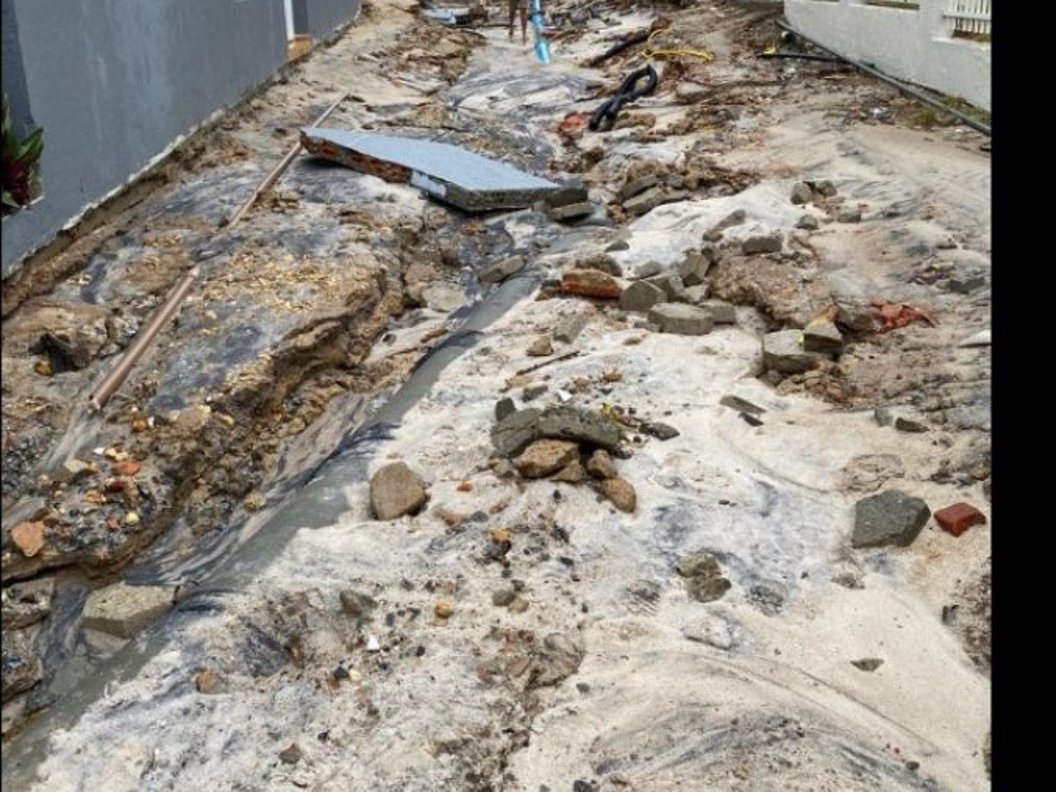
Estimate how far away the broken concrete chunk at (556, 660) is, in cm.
292.2
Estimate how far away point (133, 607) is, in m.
3.535
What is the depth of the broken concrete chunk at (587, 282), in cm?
574.2
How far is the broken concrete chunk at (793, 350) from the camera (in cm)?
456.6
